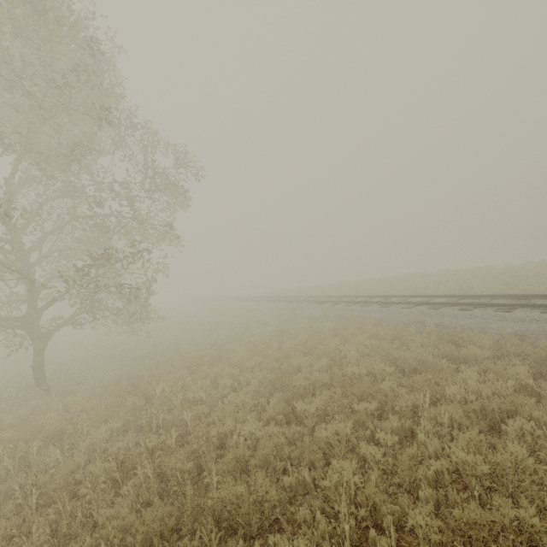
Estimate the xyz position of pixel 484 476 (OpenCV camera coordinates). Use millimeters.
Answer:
(2875, 2770, 3732)

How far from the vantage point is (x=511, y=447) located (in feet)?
12.7

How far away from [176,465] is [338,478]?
2603 mm

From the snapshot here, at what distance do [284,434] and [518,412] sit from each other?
4357mm

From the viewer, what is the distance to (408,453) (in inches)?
164

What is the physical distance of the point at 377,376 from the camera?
719 cm

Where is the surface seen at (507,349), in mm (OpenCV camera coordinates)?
(6053, 1959, 7082)

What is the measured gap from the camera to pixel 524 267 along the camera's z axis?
1830cm

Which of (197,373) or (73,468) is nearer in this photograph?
(73,468)

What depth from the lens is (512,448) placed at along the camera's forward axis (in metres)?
4.03

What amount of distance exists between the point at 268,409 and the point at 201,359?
6.51 m

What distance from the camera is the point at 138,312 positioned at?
13.8m

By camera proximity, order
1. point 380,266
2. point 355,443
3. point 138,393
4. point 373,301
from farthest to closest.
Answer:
point 380,266, point 373,301, point 138,393, point 355,443

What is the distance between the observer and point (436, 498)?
148 inches

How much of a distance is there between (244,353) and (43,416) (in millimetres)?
6697

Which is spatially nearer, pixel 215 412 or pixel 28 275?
pixel 215 412

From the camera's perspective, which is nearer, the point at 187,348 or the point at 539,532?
the point at 539,532

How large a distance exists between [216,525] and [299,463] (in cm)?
195

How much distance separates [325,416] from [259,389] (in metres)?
1.99

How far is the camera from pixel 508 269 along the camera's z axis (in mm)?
19672

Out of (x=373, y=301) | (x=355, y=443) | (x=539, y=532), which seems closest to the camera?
(x=539, y=532)

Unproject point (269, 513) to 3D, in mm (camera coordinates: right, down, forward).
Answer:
(-55, 3441, 3926)

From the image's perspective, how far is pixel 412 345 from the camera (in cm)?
859
